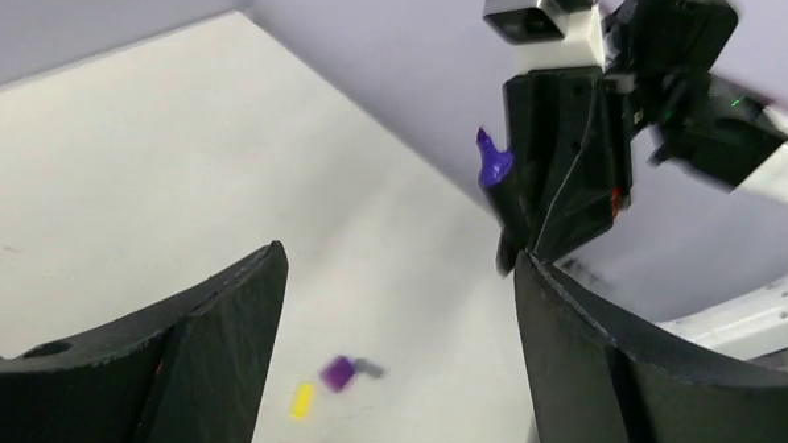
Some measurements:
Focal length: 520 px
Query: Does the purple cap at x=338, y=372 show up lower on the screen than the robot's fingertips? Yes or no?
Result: Yes
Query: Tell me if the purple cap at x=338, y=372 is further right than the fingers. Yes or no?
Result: No
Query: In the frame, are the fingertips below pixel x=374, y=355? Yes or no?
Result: No
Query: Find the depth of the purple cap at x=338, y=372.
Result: 528 millimetres
